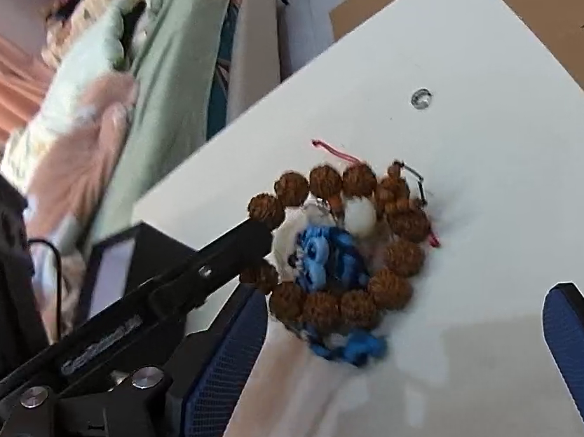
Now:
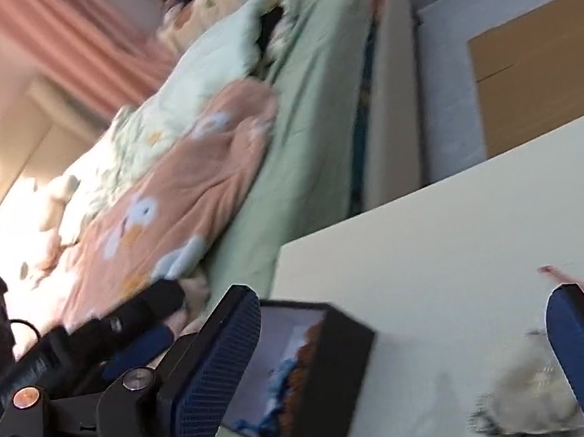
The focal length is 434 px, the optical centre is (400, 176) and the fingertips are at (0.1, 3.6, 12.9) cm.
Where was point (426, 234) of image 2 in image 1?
[238, 156]
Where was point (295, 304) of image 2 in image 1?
[120, 236]
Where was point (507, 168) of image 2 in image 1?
[307, 78]
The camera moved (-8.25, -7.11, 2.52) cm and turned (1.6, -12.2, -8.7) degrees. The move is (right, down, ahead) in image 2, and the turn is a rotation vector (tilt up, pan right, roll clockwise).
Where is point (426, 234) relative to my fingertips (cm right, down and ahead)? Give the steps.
In image 1: (238, 156)
Lens distortion: too large to triangulate
Depth by eye ≈ 35.6 cm
Right of the camera = (x − centre x) × depth ÷ focal length = (426 − 400) × 35.6 ÷ 434 = 2.1 cm
Down from the camera = (y − centre y) × depth ÷ focal length = (234 − 176) × 35.6 ÷ 434 = 4.8 cm
From the fingertips = (right, down, depth) − fingertips = (2.1, 4.8, 35.6) − (0.1, 3.6, 12.9) = (2.0, 1.2, 22.7) cm
Between the fingers? no
